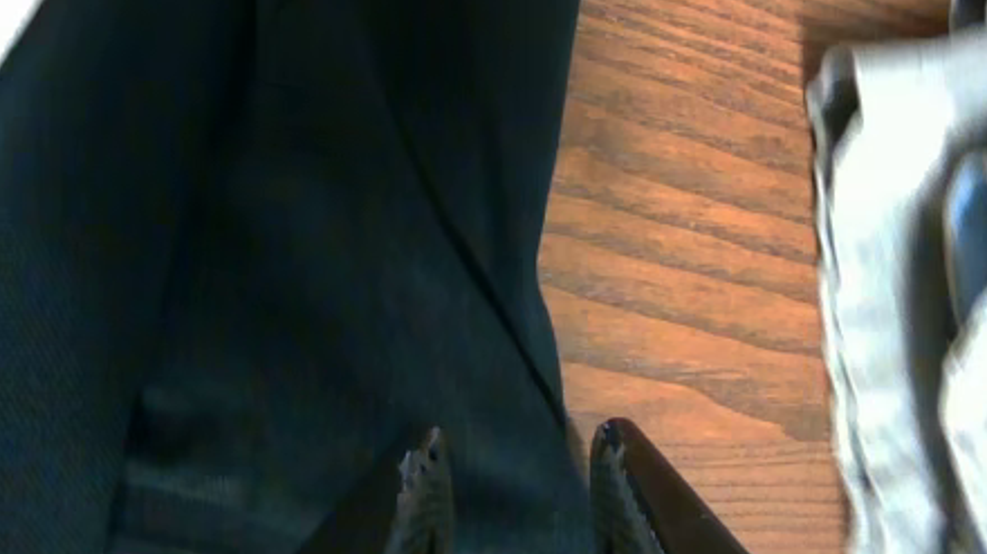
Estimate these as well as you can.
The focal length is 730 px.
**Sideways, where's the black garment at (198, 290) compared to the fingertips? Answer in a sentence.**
It's 0.059 m left.

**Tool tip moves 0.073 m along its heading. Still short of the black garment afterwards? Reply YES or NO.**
NO

